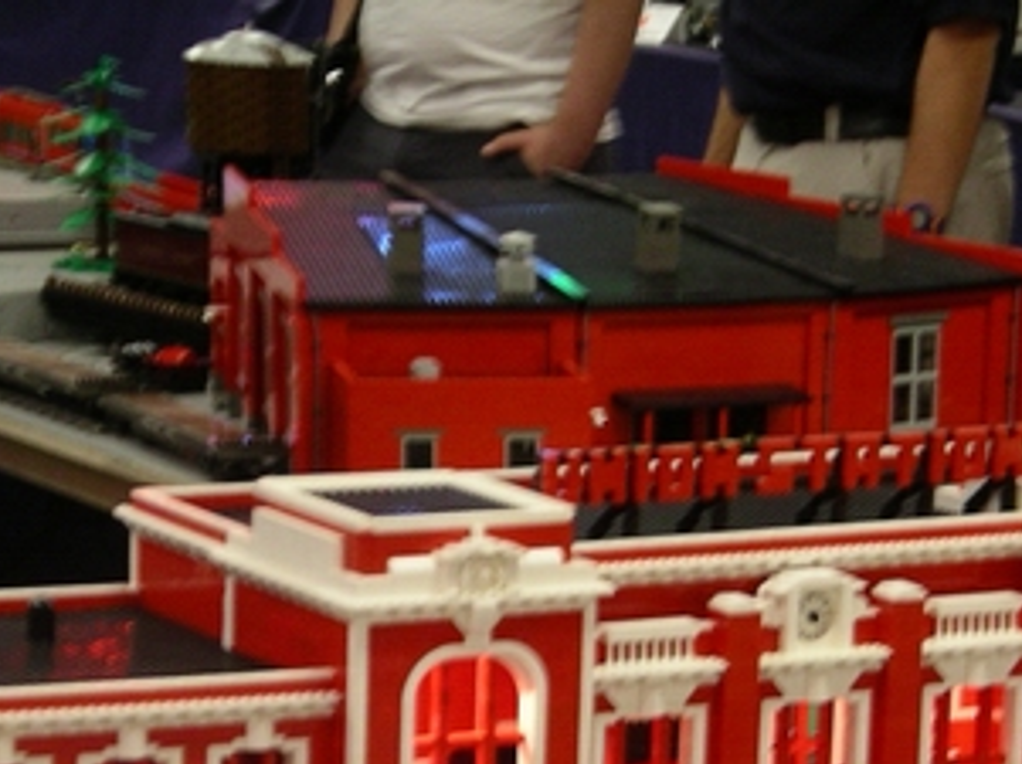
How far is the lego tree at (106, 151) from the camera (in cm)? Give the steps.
Endpoints: (103, 56), (100, 272)
Actual span ≈ 25.6 cm
Span in pixels = √((103 − 100)² + (272 − 56)²) = 216 px
Focal length ≈ 5260 px
Distance = focal length × actual span ÷ span in pixels = 5260 × 25.6 ÷ 216 = 623.4 cm
